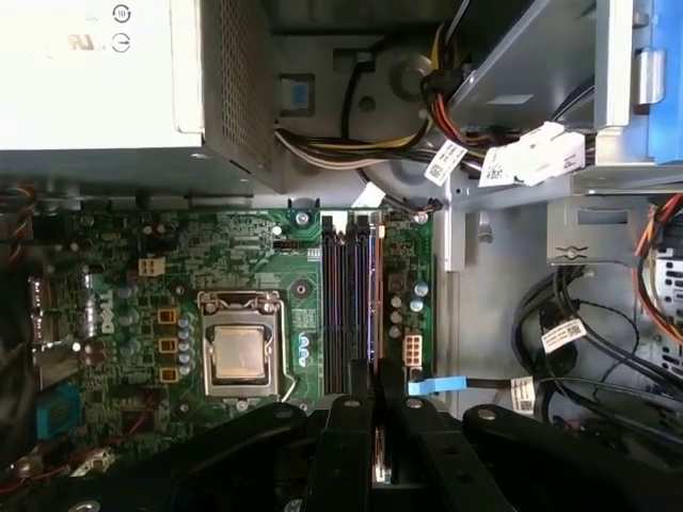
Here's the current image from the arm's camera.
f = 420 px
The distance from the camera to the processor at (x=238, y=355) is 10.1 in.
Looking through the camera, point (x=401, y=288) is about 10.0 in away.
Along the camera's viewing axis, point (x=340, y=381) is 10.2 in out.
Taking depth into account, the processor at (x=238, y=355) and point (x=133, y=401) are 3.0 in apart.
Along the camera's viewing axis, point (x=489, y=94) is 7.5 in out.
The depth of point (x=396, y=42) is 10.2 in.
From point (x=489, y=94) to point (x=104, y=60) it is 6.0 in.
